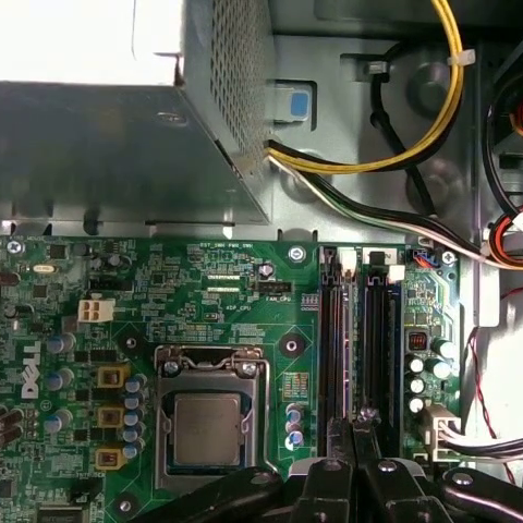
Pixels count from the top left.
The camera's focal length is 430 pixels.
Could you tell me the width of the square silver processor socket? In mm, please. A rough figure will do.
30 mm
